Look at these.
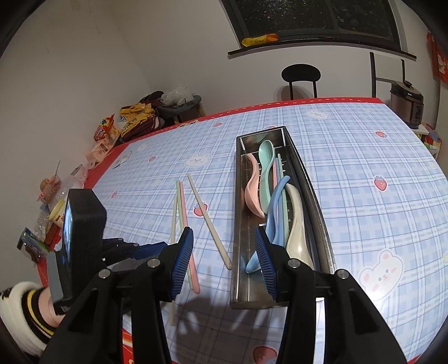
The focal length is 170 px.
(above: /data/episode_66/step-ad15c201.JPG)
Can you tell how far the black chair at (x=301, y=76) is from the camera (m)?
Approx. 0.781 m.

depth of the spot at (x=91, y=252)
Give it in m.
Approx. 0.097 m.

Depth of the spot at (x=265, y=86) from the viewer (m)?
Approx. 1.051 m.

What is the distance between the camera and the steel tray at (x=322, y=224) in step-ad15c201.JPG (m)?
Approx. 0.147 m.

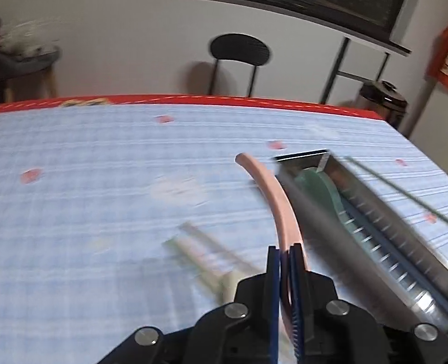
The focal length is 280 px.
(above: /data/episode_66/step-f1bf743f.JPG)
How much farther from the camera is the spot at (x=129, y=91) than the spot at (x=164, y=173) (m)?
Approx. 0.834 m.

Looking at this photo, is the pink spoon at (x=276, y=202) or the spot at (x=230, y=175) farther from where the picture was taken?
The spot at (x=230, y=175).

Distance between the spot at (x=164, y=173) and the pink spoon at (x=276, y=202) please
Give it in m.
Approx. 0.225 m.

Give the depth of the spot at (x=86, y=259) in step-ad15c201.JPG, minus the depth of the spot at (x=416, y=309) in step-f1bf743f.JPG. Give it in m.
-0.093 m.

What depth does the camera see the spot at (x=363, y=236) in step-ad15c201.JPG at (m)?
Approx. 0.149 m.

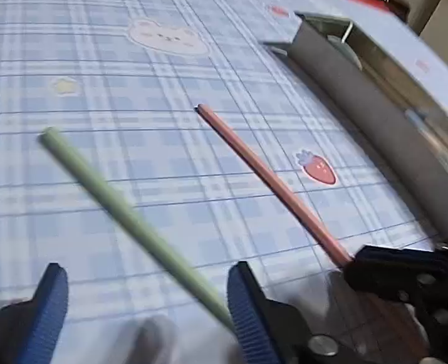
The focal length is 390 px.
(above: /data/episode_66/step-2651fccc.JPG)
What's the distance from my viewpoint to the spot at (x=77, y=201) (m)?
Approx. 0.164 m.

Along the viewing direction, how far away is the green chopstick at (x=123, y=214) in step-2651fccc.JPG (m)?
Approx. 0.169 m.

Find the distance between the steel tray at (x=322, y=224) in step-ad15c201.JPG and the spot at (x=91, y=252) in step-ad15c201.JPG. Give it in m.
Approx. 0.206 m.

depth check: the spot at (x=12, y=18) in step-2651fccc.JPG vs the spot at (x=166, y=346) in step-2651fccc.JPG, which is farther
The spot at (x=12, y=18) in step-2651fccc.JPG.

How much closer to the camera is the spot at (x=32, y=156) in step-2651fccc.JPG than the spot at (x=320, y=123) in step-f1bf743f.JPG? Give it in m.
0.370 m.

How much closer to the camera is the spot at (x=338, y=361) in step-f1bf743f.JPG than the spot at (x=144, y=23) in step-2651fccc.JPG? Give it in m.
0.228 m.

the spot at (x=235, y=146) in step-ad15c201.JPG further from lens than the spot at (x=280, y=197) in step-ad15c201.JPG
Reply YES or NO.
YES.

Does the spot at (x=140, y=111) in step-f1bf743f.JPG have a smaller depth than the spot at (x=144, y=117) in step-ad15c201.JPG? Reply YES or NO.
YES.

